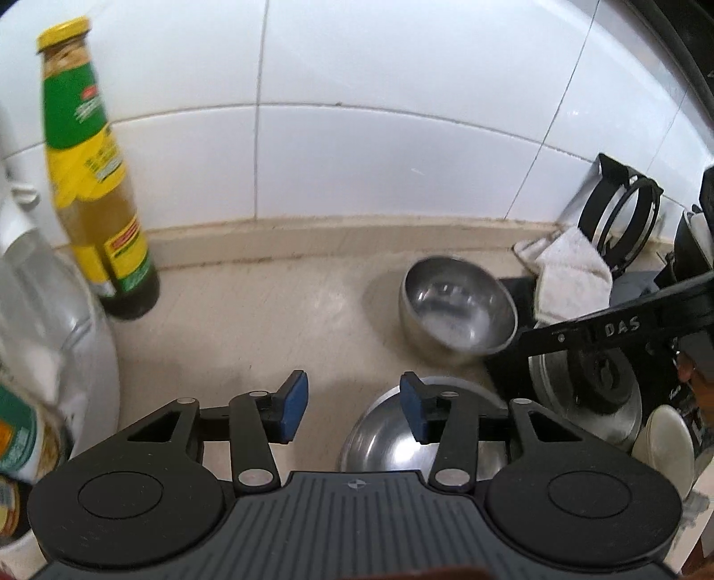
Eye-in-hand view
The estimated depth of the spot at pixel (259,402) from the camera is 0.101 m.
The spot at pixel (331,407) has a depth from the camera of 0.264 m.
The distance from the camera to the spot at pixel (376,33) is 0.214 m.
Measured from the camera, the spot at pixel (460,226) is 0.407 m away.
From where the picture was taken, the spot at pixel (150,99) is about 0.199 m away.
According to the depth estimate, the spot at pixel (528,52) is 0.239 m from the camera.
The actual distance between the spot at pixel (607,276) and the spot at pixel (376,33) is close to 0.453 m.
